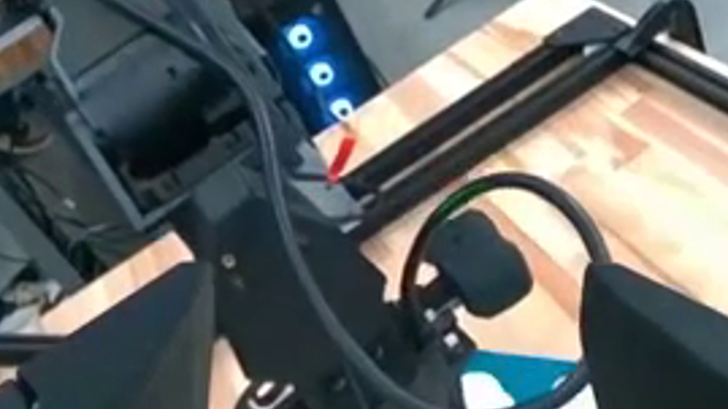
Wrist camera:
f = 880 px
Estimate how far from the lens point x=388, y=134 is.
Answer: 88.1 centimeters
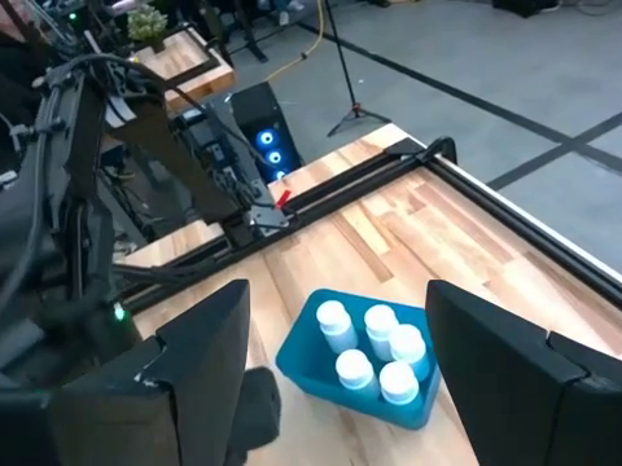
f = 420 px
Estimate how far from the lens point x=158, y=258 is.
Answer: 85.3 centimeters
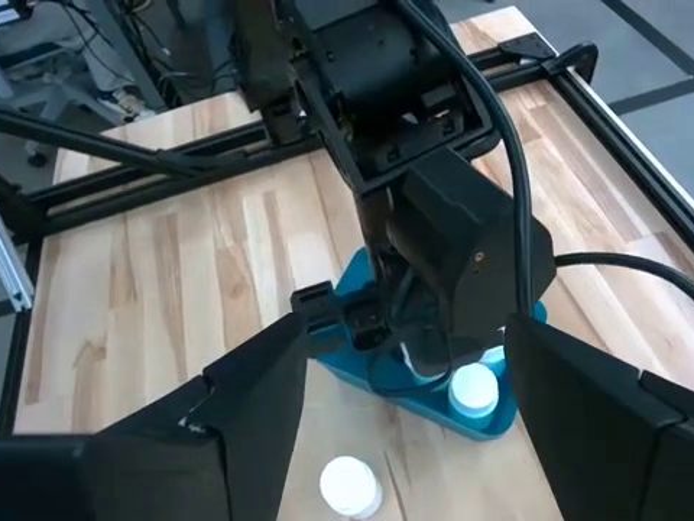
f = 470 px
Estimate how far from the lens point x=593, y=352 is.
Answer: 8.2 centimeters
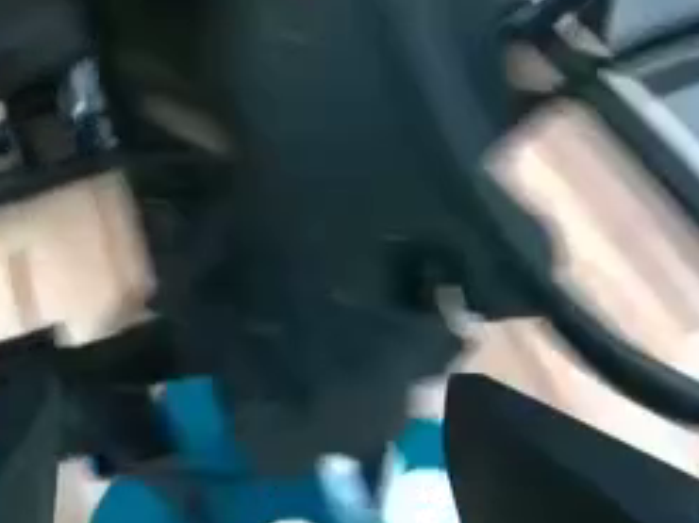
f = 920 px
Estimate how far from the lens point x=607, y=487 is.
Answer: 8.1 centimeters
